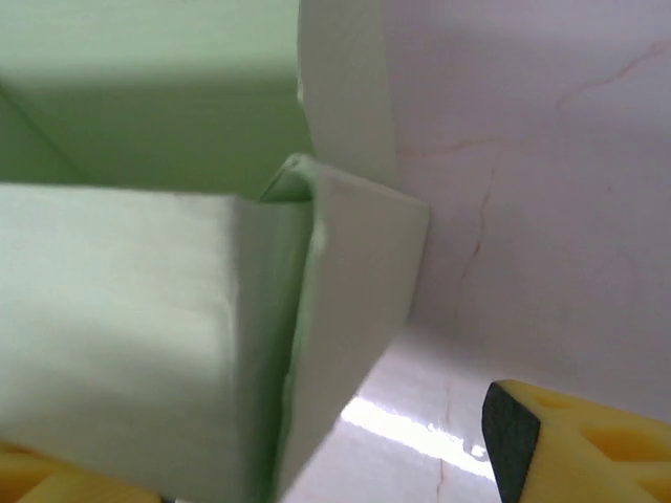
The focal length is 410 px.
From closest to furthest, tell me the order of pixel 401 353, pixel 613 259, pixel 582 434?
pixel 582 434
pixel 613 259
pixel 401 353

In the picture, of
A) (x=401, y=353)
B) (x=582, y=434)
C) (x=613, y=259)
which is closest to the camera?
(x=582, y=434)

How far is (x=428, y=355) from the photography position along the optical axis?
5.44 inches

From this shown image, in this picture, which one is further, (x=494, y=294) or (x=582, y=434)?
(x=494, y=294)

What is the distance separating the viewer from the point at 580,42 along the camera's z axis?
0.402ft

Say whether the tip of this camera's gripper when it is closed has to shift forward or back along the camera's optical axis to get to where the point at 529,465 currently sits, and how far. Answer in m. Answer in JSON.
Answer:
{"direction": "back", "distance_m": 0.021}

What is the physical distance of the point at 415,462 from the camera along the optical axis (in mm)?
140

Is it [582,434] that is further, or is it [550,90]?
[550,90]

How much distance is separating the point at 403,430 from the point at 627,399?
69 mm

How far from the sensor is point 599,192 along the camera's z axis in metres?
0.12

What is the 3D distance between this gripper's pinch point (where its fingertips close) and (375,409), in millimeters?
57

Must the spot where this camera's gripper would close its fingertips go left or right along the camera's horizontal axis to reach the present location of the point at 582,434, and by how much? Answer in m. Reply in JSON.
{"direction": "right", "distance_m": 0.041}

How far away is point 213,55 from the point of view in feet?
0.42

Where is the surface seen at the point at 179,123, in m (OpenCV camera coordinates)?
(-0.054, -0.045, 0.144)

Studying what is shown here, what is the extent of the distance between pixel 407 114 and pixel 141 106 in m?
0.09

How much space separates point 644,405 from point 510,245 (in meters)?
0.06

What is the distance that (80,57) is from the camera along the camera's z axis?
0.440 feet

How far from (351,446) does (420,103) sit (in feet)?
0.40

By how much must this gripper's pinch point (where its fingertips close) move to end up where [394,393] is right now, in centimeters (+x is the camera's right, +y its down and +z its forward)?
(2.0, 1.5, 4.8)

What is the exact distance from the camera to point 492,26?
130 millimetres

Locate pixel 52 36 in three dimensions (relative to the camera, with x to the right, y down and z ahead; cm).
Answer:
(-9.0, -7.0, 13.2)

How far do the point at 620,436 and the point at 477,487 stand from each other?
0.08m

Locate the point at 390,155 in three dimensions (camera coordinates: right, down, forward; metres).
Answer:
(0.018, -0.031, 0.132)

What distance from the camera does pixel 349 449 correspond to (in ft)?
0.48

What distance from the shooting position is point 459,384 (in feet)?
0.44

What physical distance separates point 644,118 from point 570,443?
0.334ft

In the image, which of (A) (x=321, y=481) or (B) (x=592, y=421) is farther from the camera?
(A) (x=321, y=481)
